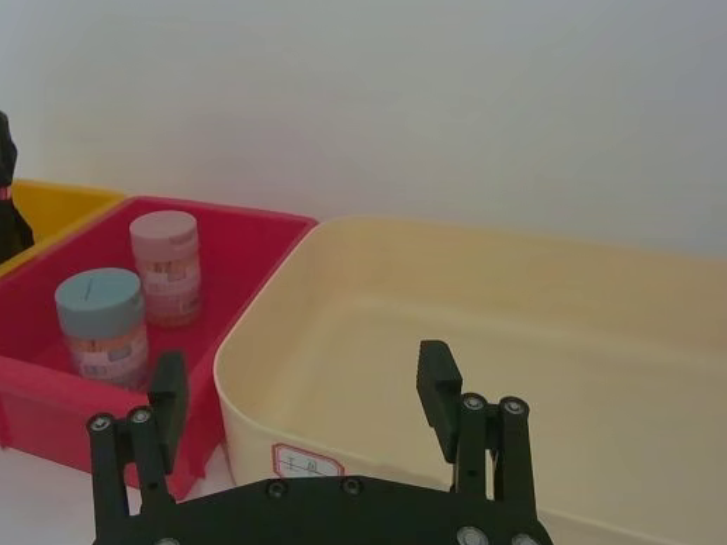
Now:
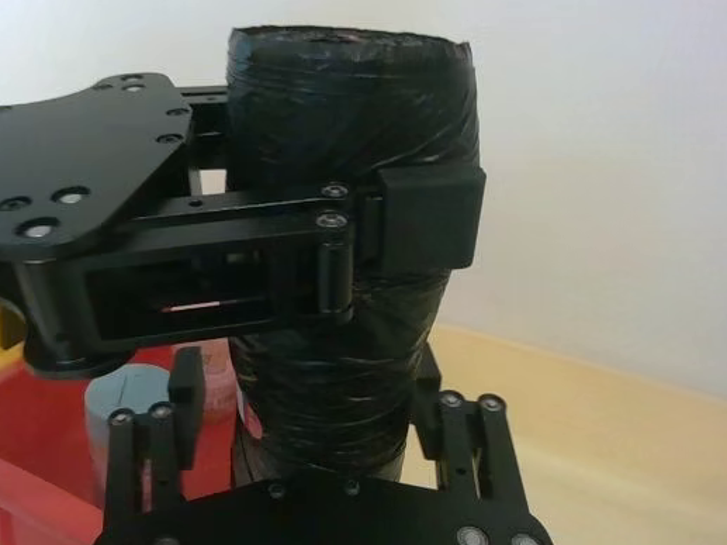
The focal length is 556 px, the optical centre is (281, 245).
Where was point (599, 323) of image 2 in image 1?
[521, 200]
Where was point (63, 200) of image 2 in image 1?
moved
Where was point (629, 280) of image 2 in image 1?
[541, 156]
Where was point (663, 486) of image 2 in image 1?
[581, 328]
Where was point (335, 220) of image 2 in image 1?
moved
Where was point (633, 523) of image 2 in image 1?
[556, 359]
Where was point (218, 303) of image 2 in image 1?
moved
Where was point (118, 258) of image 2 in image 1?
moved
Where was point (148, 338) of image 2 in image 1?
moved
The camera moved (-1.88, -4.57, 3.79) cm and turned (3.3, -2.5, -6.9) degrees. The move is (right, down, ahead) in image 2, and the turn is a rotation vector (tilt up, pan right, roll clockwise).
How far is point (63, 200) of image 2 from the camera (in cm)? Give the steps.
Match in image 1: it moved, so can't triangulate
Depth by eye ≈ 8.5 cm
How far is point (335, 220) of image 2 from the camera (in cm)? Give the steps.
Match in image 1: it moved, so can't triangulate
Depth by eye ≈ 8.5 cm
